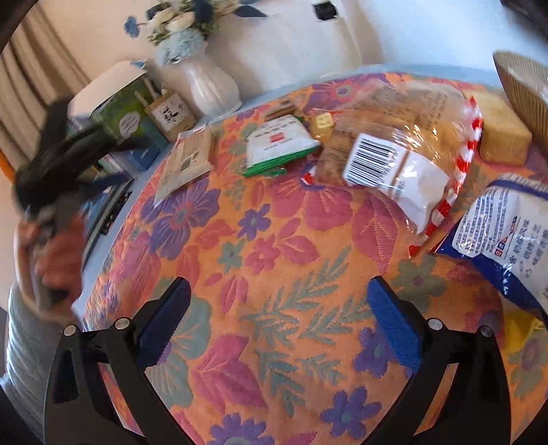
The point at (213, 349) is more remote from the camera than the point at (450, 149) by 1.8 inches.
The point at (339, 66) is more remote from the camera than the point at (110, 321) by 2.4 inches.
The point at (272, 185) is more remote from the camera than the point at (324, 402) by 4.6 inches.
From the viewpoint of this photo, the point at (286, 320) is 4.8 inches away.
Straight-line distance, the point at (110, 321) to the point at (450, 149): 14.6 inches.
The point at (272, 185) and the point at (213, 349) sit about 5.9 inches from each other.
